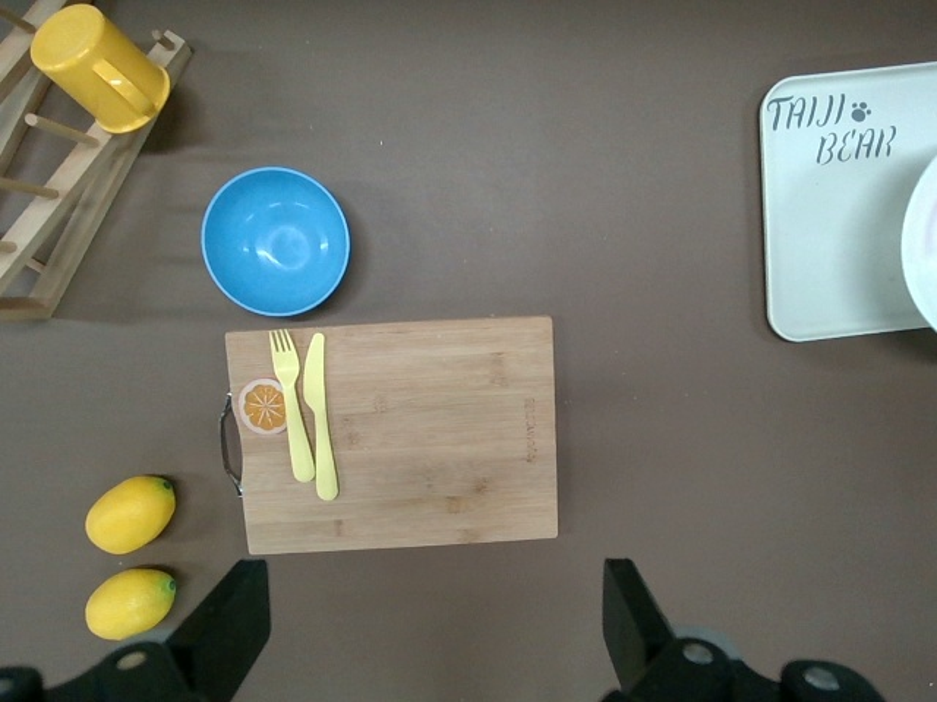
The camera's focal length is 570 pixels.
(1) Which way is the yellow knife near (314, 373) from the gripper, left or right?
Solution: left
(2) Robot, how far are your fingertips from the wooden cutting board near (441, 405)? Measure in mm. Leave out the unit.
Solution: 417
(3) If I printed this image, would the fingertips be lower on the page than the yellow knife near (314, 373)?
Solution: yes
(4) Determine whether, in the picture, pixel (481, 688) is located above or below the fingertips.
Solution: below
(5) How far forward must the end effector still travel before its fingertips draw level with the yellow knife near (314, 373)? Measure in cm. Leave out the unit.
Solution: 40.8
